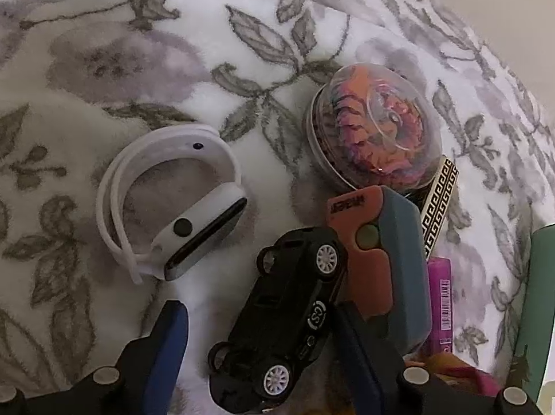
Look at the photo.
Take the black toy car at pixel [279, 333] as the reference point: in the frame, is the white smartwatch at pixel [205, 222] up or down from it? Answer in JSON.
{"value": "up"}
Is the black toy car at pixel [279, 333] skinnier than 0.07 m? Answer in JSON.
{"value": true}
